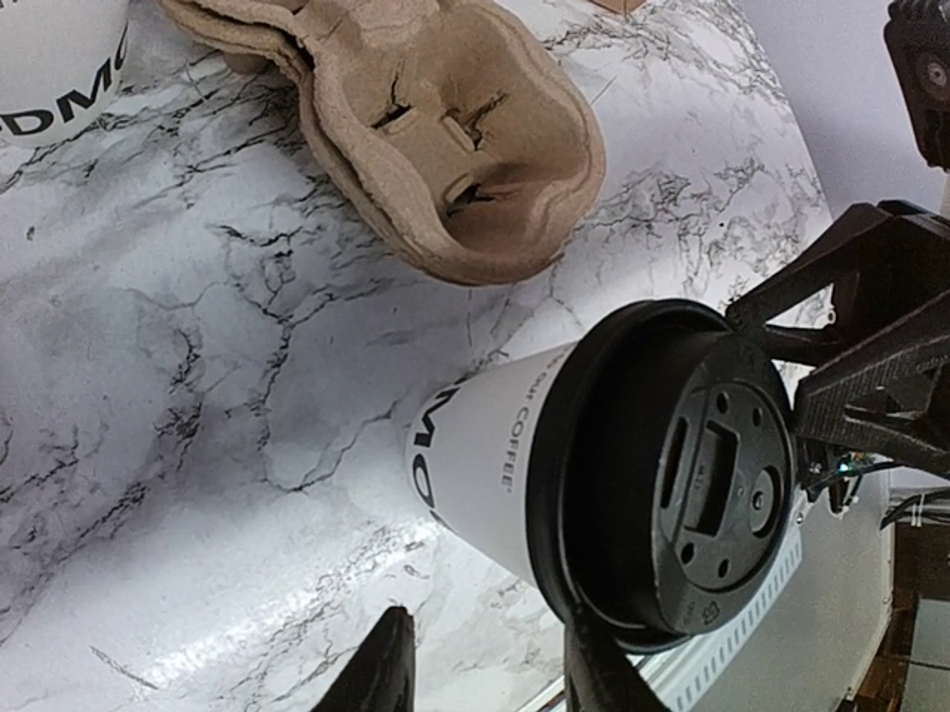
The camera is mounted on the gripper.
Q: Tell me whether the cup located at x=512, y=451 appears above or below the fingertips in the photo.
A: above
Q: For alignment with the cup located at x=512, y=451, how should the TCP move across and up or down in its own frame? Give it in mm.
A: 5 to the right; 22 up
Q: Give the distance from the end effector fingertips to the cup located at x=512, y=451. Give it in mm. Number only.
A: 40
